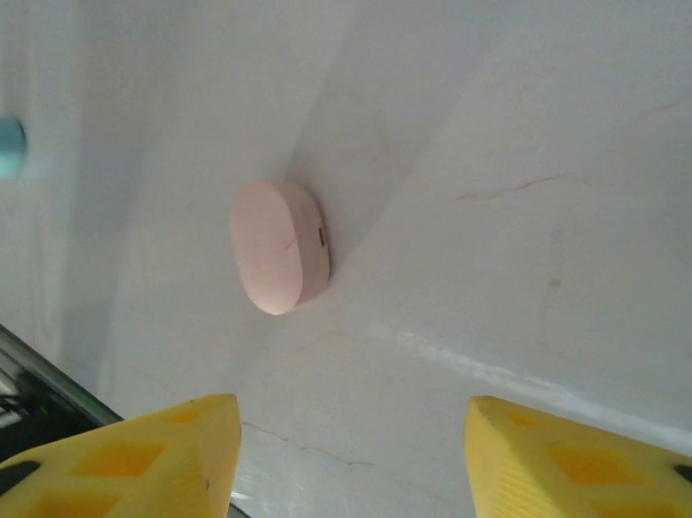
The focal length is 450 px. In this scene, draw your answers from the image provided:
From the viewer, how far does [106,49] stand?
0.925 feet

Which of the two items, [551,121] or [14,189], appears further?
[14,189]

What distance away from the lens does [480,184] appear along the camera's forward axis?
0.159 metres

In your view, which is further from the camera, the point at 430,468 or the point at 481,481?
the point at 430,468

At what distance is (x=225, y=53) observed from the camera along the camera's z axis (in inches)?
8.70

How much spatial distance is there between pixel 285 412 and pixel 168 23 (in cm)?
22.3

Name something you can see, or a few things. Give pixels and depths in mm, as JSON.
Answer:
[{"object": "case", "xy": [279, 246], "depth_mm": 195}]

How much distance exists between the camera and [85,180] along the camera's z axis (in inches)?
12.86

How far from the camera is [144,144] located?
27.5 centimetres

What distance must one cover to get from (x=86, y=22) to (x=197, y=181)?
0.149m

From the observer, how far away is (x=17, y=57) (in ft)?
1.179

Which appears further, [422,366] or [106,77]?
[106,77]

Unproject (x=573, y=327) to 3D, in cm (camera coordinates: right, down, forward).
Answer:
(7.6, 2.3, 14.9)

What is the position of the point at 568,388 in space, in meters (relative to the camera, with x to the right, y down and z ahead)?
(0.077, 0.045, 0.153)

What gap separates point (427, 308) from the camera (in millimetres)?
180

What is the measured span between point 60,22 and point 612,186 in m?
0.363

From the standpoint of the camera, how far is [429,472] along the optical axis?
193 millimetres

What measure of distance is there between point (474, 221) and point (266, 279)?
97mm
